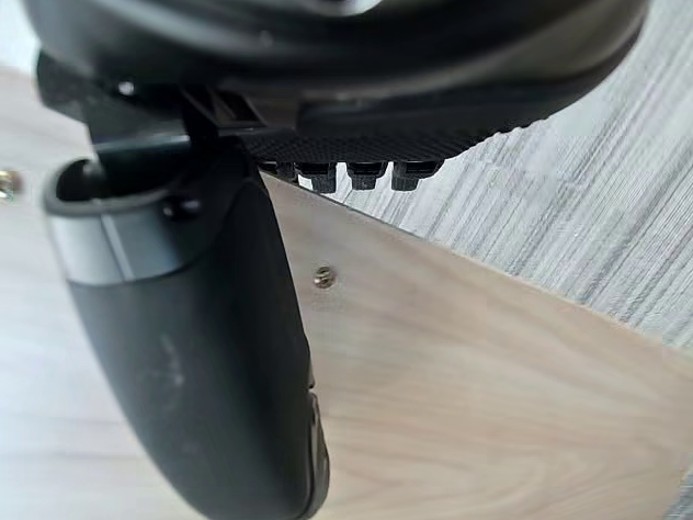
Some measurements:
Looking at this photo, what's the depth of pixel [273, 78]? (Unit: m) Number only. 0.05
Estimate, in the real 3D scene, the distance from pixel [72, 134] to pixel [294, 400]. (Unit: m) Number only. 0.09
How far is pixel [272, 340] from where the picture was taken? (Unit: m) Number only. 0.06
